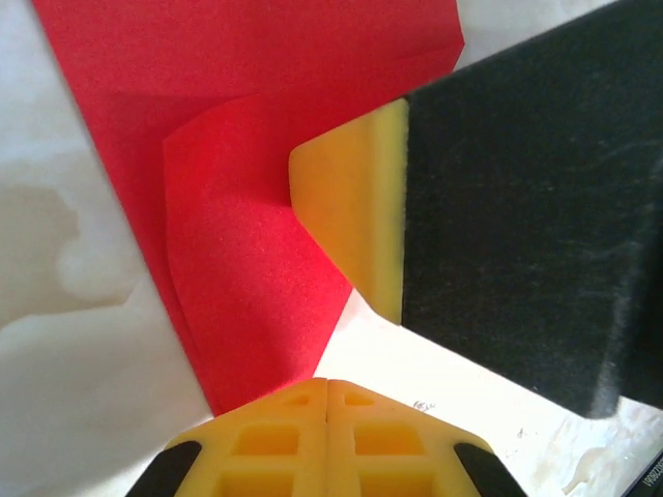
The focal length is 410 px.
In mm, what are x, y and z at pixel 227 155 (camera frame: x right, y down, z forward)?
(-20, -20, 84)

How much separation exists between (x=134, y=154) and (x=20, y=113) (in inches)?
0.69

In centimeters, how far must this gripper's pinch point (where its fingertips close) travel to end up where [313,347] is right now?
1.7

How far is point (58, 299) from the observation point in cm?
7.3

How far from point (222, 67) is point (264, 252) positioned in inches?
1.54

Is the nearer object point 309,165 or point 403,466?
point 403,466

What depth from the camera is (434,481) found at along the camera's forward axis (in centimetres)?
5.8

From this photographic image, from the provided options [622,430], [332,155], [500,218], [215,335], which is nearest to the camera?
[500,218]

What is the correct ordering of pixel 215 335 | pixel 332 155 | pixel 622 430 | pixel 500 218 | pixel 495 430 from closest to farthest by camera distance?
pixel 500 218, pixel 332 155, pixel 215 335, pixel 495 430, pixel 622 430

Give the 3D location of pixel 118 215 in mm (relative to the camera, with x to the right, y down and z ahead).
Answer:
(-38, -7, 75)

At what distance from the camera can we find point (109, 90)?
70 millimetres

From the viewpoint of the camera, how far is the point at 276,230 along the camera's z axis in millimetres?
94

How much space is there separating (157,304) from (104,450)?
33 millimetres

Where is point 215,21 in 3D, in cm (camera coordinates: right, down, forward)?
(-2.1, -4.4, 7.7)

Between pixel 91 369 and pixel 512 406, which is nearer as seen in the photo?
pixel 91 369

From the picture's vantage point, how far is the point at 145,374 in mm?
85

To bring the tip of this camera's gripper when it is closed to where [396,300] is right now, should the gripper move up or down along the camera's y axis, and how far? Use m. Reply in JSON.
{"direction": "up", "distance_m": 0.027}

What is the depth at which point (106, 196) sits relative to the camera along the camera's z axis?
0.073 meters

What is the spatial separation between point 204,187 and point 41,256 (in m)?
0.031

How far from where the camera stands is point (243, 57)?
81 mm

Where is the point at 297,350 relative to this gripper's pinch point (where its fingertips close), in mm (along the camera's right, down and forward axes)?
(-8, -9, 11)

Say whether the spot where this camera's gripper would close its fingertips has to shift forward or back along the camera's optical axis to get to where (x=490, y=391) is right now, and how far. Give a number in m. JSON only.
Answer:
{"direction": "forward", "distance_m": 0.069}

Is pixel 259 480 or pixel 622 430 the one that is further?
pixel 622 430

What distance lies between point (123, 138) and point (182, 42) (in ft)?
0.068

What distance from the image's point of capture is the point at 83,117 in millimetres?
69

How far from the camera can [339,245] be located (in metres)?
0.072
